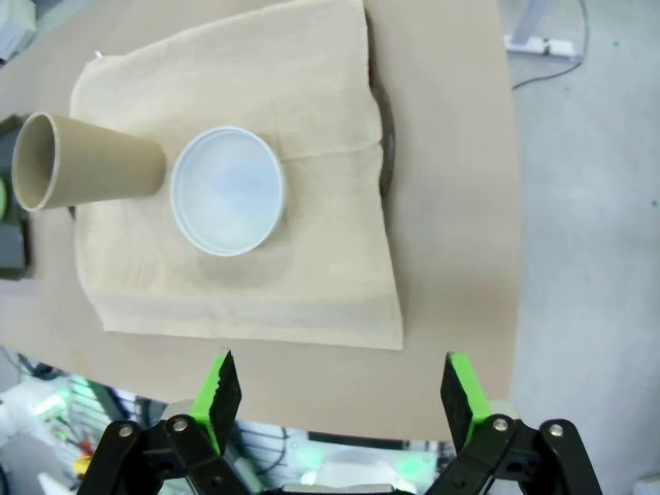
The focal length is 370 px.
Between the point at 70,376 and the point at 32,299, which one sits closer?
the point at 32,299

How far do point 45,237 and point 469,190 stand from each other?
1.964 ft

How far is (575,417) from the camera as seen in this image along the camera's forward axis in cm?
112.6

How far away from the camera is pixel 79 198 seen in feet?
0.927

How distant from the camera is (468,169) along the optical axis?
1.042 ft

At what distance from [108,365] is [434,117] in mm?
531

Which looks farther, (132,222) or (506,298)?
(132,222)

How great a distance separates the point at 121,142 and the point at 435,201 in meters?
0.307

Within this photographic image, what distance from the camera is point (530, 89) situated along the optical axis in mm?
1049

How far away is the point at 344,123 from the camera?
329 millimetres

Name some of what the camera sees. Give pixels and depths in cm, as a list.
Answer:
- mat (257, 93): 34.8 cm

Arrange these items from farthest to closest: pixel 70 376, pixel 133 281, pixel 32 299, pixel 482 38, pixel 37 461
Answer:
pixel 37 461 > pixel 70 376 > pixel 32 299 > pixel 133 281 > pixel 482 38

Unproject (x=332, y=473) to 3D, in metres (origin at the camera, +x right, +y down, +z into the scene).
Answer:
(0.003, 0.341, 0.518)

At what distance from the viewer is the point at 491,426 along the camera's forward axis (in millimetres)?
90

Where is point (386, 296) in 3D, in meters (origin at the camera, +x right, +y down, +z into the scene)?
(0.048, 0.036, 0.325)

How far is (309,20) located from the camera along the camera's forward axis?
0.314 metres

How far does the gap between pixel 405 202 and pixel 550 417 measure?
1.300m

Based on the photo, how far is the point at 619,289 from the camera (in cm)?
104.2
